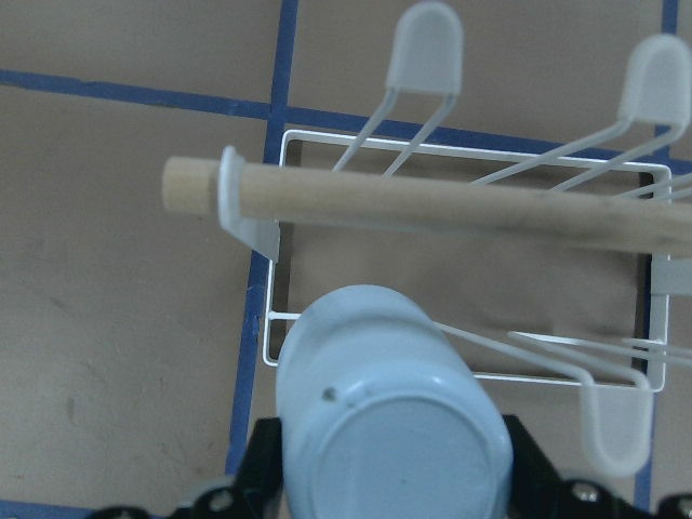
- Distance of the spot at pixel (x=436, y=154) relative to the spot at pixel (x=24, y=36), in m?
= 0.249
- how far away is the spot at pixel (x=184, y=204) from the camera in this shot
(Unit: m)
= 0.116
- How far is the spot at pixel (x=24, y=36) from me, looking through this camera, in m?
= 0.287
